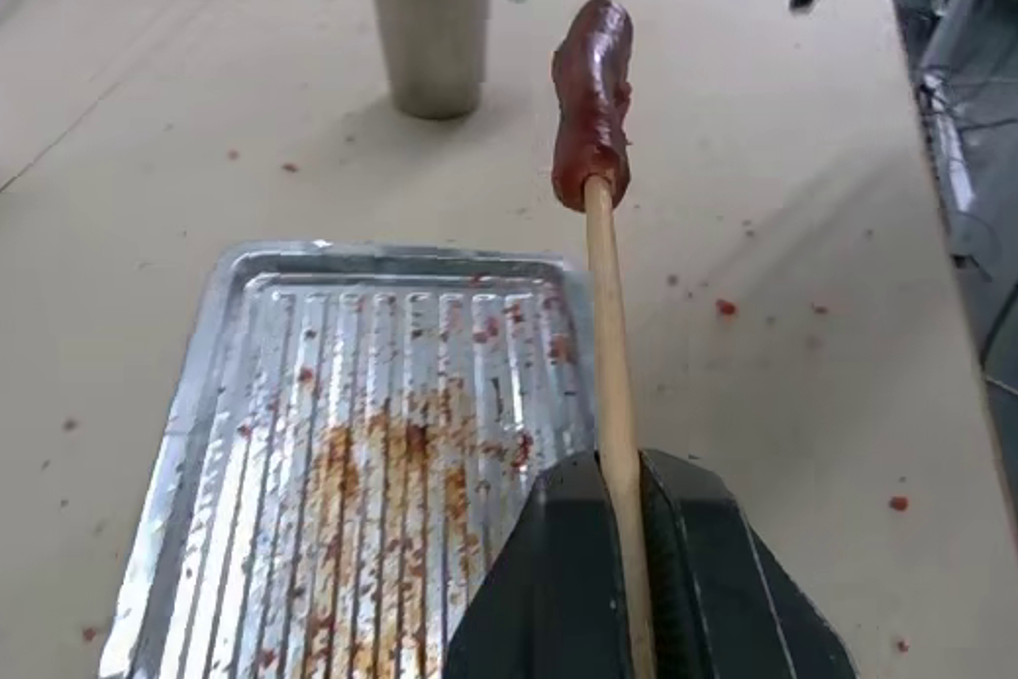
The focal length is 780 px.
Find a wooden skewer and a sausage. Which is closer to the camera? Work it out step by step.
Wooden skewer: at (616, 432), depth ≈ 10.0 cm
Sausage: at (591, 144), depth ≈ 14.6 cm
Compare the depths: 10.0 < 14.6
Closer: wooden skewer
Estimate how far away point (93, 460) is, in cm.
25.1
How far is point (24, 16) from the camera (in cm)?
45.0
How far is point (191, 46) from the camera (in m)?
0.436
